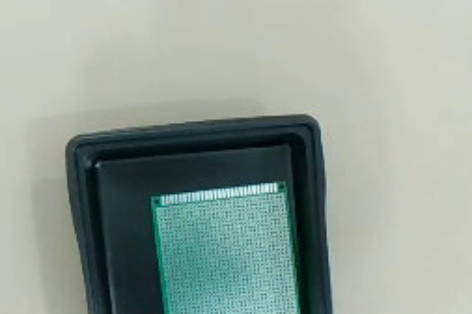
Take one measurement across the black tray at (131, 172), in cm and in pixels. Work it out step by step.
Actual span: about 13.4 cm
Opposite edges: (88, 304), (329, 277)
Span in pixels = sqrt((329 - 88)^2 + (304 - 277)^2) = 243 px
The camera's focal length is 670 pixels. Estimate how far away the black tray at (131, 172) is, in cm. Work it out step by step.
Depth = focal length * actual span / span in pixels = 670 * 13.4 / 243 = 36.9 cm
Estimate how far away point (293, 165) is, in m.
0.381
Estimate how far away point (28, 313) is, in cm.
38.9
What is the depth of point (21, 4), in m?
0.375
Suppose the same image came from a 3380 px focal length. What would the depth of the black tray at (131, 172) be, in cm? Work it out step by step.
Depth = focal length * actual span / span in pixels = 3380 * 13.4 / 243 = 186.4 cm
